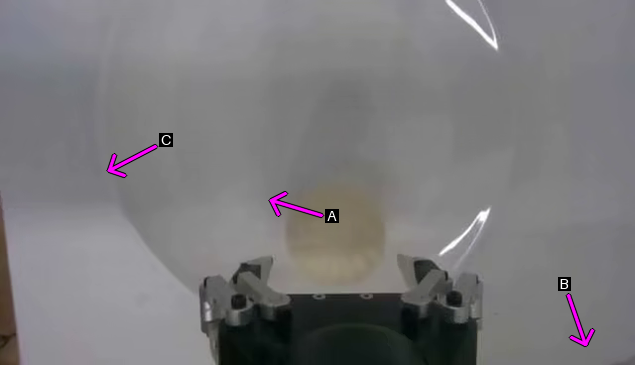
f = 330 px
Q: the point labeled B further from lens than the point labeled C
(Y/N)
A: Y.
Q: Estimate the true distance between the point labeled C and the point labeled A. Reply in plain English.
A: The distance separating the point labeled C and the point labeled A is roughly 11.7 cm.
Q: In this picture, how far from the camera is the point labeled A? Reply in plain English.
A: The estimated depth of the point labeled A from the camera is 25.6 cm.
